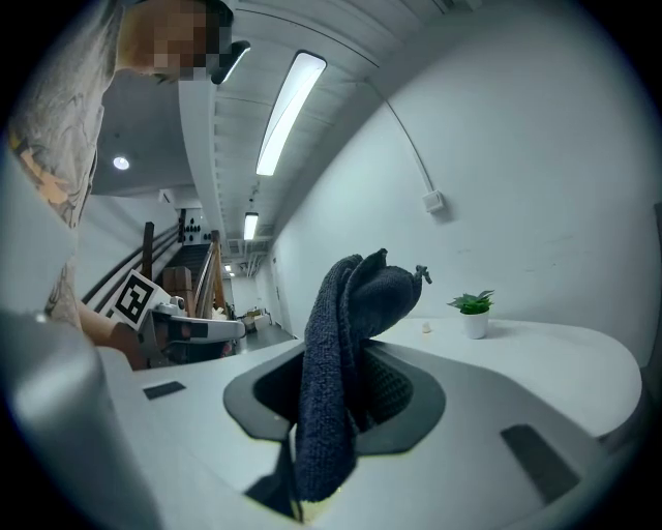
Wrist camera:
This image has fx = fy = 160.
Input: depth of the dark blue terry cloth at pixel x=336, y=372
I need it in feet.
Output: 0.2
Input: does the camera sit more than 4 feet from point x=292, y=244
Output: yes
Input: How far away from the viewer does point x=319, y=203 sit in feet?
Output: 5.6
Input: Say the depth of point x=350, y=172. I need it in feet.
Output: 4.1
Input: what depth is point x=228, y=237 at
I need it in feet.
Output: 10.4
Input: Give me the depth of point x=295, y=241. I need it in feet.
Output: 7.7
